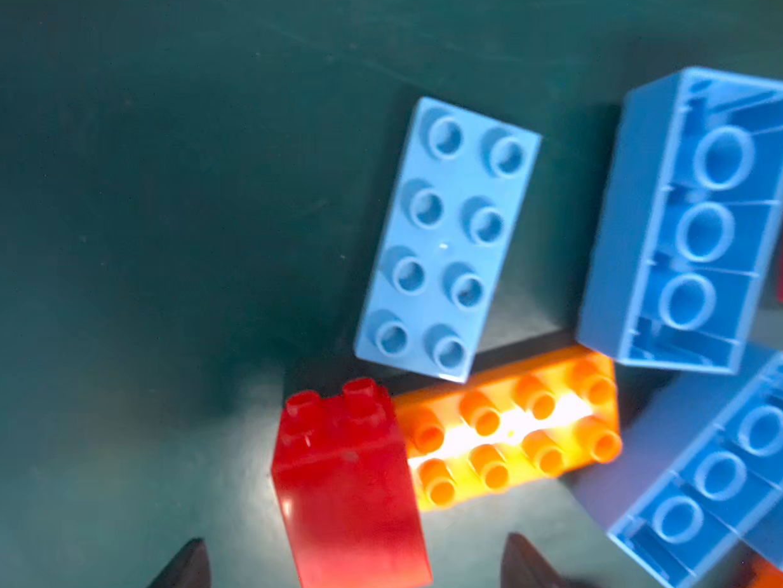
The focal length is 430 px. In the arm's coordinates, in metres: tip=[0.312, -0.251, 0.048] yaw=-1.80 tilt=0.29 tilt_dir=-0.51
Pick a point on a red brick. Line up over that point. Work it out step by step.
Red brick: pixel (347, 504)
Where the gripper would land: (354, 525)
Gap right in the picture ≈ -0.001 m
Gap up in the picture ≈ 0.005 m
Picture right, in the arm's axes = (cos(yaw), sin(yaw)) = (cos(-1.80), sin(-1.80)) = (-0.227, -0.974)
Picture up, in the arm's axes = (-sin(yaw), cos(yaw)) = (0.974, -0.227)
Move = gap right × picture right + gap up × picture up = -0.001 × (-0.227, -0.974) + 0.005 × (0.974, -0.227) = (0.005, 0.000) m
New position = tip + move = (0.312, -0.251) + (0.005, 0.000) = (0.317, -0.251) m
Distance to move = √(0.005² + 0.000²) = 0.005 m
Already lined up (within 0.02 m)? 0.005 < 0.02, so yes
